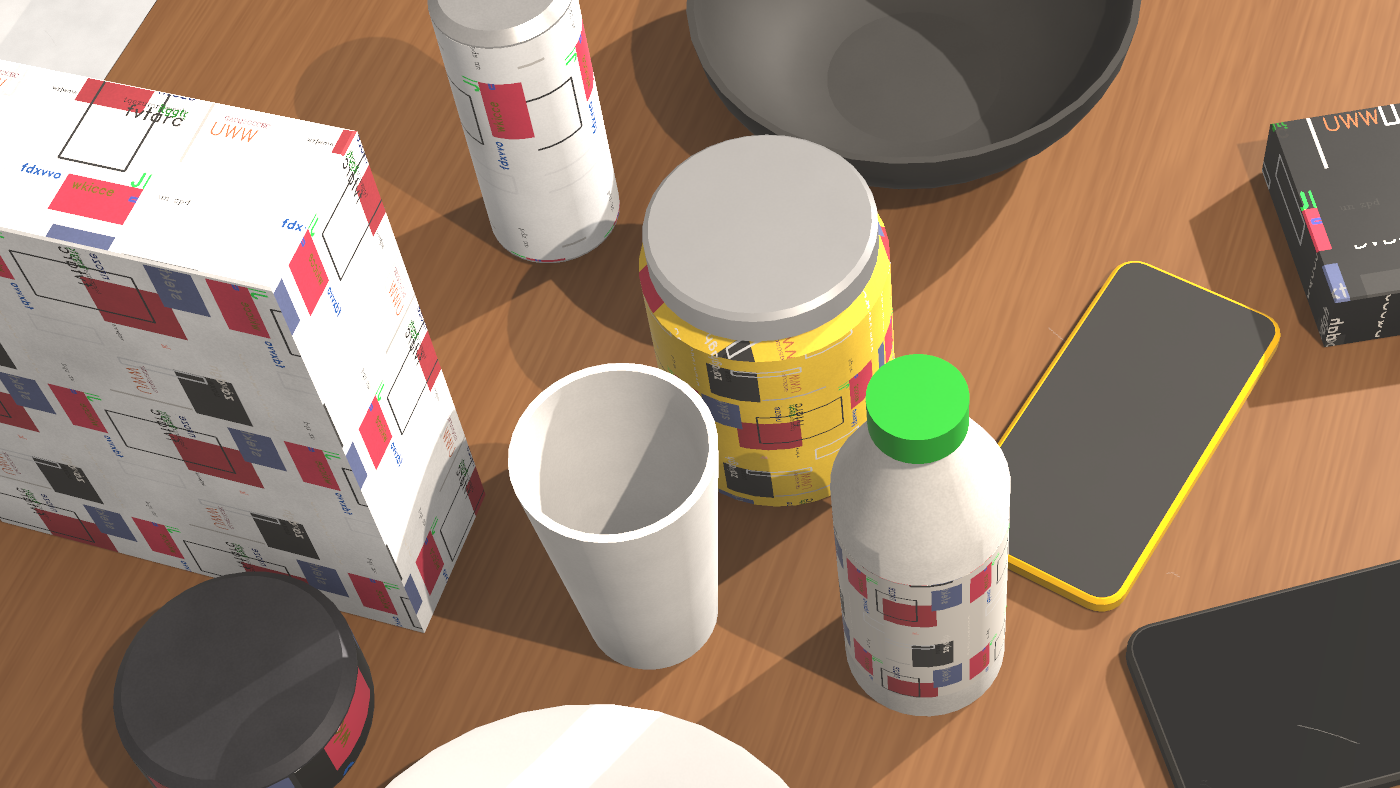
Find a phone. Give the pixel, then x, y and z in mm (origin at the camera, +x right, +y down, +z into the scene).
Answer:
(1126, 429), at (155, 13, 788)

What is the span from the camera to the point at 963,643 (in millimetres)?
702

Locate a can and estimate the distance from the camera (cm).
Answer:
(531,122), 79.2 cm

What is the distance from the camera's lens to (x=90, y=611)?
0.799 meters

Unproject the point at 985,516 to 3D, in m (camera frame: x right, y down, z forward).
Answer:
(0.086, 0.037, 0.651)

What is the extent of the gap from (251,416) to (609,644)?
0.154m

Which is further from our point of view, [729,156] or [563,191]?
[563,191]

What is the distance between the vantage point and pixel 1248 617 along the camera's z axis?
742 millimetres

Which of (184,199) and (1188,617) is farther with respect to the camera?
(1188,617)

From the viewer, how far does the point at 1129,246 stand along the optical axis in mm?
843

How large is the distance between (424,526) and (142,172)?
0.584ft

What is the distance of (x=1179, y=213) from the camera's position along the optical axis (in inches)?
33.46

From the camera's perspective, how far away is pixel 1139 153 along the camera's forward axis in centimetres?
86.8

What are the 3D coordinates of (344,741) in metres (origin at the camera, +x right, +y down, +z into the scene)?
(-0.121, 0.118, 0.736)

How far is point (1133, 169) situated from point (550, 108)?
24.0cm

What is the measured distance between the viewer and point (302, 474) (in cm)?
70.0

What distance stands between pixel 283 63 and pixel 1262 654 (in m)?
0.486

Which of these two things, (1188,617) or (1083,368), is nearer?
(1188,617)

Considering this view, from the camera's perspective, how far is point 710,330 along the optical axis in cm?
70.8
